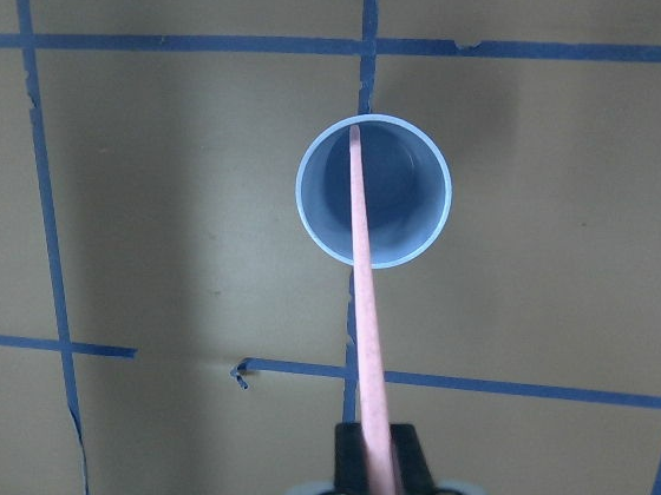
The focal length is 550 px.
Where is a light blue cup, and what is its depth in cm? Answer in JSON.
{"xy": [406, 176], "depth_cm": 37.4}
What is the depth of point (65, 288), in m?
0.44
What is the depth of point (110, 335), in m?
0.45
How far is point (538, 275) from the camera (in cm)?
38.8
